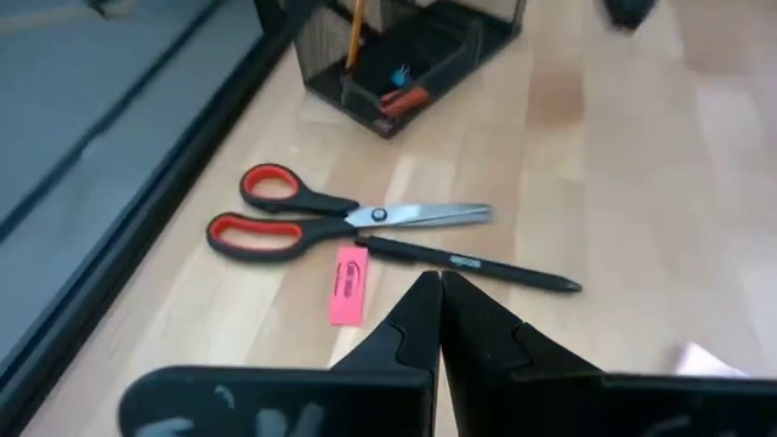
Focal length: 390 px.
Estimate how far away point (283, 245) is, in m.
0.27
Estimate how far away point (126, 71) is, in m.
1.77
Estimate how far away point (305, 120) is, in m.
0.34
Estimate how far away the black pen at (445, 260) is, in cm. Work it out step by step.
Real span ~ 14.6 cm
Endpoints: (354, 242), (581, 287)
Apparent span = sqrt((581 - 354)**2 + (287 - 242)**2) = 231 px
Distance = focal length * real span / apparent span = 390 * 14.6 / 231 = 24.6 cm
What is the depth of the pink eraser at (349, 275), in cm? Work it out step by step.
Real span ~ 5.0 cm
Endpoints: (345, 324), (352, 247)
Apparent span = sqrt((352 - 345)**2 + (324 - 247)**2) = 77 px
Distance = focal length * real span / apparent span = 390 * 5.0 / 77 = 25.3 cm
